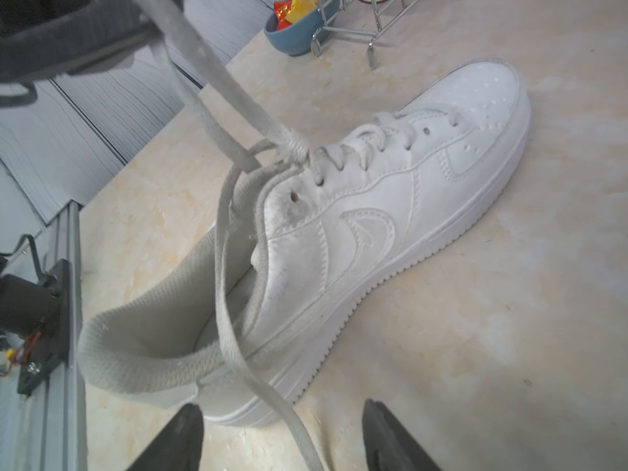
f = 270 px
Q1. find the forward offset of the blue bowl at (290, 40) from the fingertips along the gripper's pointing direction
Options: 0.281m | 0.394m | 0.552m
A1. 0.394m

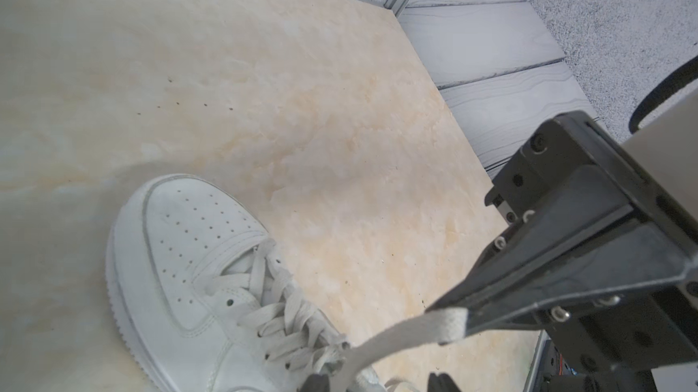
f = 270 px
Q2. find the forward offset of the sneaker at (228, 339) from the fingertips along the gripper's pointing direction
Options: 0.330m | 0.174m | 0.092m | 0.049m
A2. 0.049m

